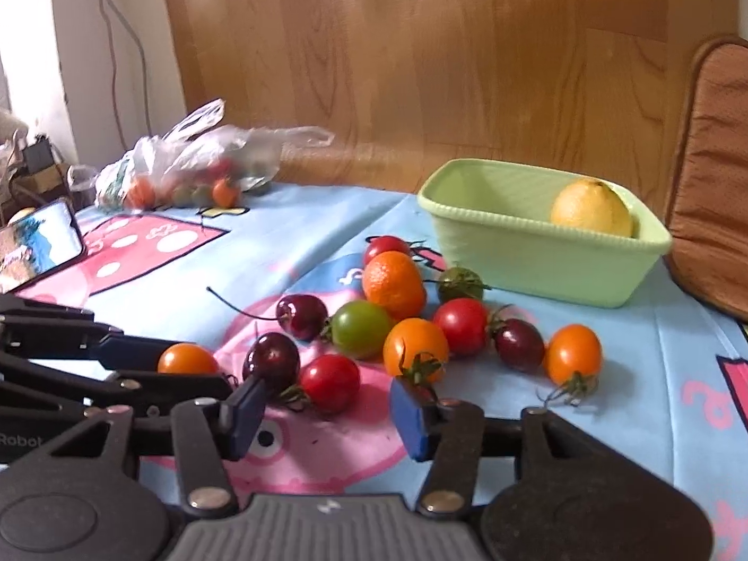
Operator: If I tell someone standing where the camera is to look right of the lemon to find the phone, is that correct advice? Return JSON.
Robot: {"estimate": "no"}
Operator: Cropping steadily from the left border, which object starts losing pixels first: the lemon or the mandarin @ <393, 284>? Return JSON.
Robot: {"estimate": "the mandarin"}
Operator: Moving the phone the greatest distance sideways to touch a side border, which border, right or left, would it touch? Return JSON.
Robot: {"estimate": "right"}
